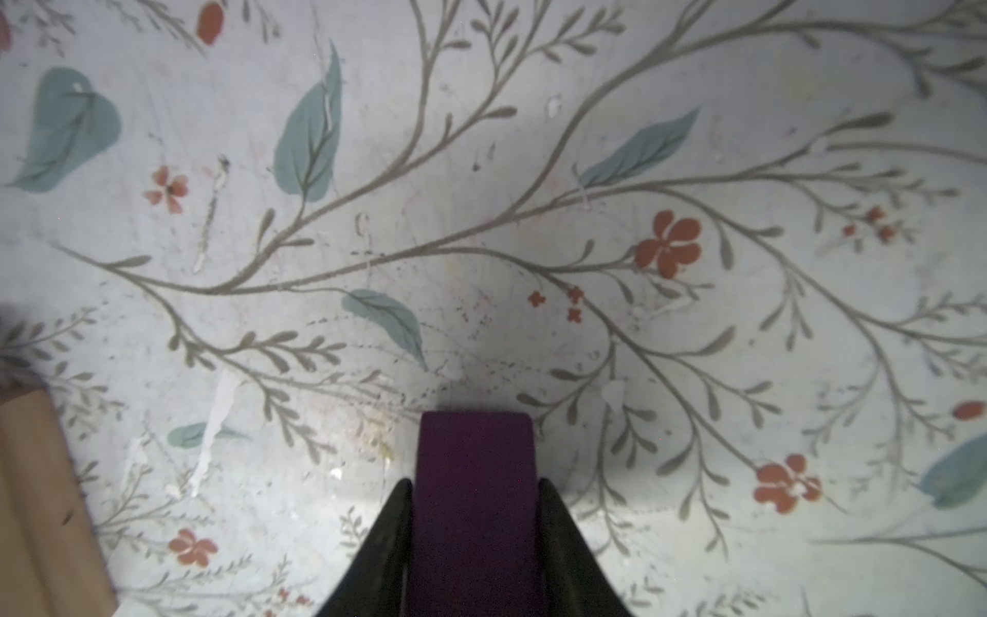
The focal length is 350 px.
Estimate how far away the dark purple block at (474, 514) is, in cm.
8.2
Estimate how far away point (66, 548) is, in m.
0.101
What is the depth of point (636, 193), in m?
0.084
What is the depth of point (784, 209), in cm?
8.4
